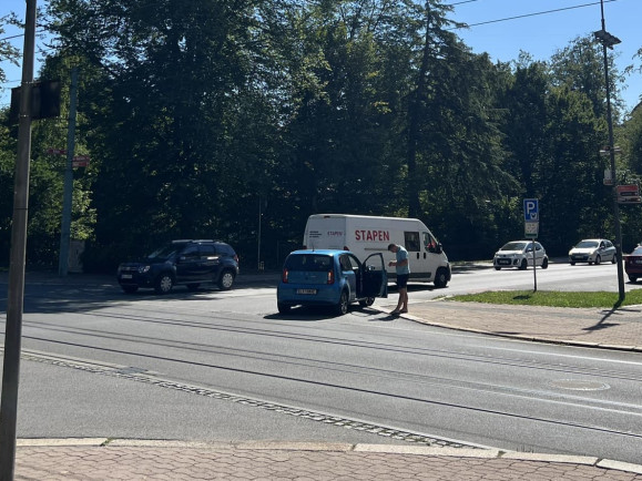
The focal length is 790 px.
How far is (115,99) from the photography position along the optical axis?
113ft

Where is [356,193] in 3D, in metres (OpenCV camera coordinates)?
(2.02, -2.68, 44.74)

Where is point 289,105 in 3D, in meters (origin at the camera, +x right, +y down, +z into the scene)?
(-1.61, -6.99, 40.82)

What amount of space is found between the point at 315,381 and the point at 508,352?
445cm

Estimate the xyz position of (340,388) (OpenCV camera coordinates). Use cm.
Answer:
(24, 179, 953)

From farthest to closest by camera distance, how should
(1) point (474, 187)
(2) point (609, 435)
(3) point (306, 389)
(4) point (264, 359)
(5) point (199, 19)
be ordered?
(1) point (474, 187) > (5) point (199, 19) > (4) point (264, 359) > (3) point (306, 389) > (2) point (609, 435)

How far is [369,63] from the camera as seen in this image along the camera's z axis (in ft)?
150

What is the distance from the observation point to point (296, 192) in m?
44.6

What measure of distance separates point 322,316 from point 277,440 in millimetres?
12177

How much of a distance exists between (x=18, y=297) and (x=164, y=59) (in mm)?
30980

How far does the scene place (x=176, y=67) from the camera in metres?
34.1

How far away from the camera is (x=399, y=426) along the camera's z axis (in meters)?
7.60

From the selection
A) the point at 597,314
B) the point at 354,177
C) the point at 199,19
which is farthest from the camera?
the point at 354,177

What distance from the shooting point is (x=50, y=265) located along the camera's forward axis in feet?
131

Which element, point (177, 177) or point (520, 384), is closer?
point (520, 384)

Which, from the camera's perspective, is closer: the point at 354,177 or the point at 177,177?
the point at 177,177

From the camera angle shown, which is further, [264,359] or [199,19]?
[199,19]

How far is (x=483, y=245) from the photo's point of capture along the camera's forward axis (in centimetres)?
5621

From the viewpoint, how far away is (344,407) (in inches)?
332

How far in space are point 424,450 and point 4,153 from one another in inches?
1716

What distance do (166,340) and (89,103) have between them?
2453cm

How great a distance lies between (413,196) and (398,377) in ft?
132

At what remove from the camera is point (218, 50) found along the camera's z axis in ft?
115
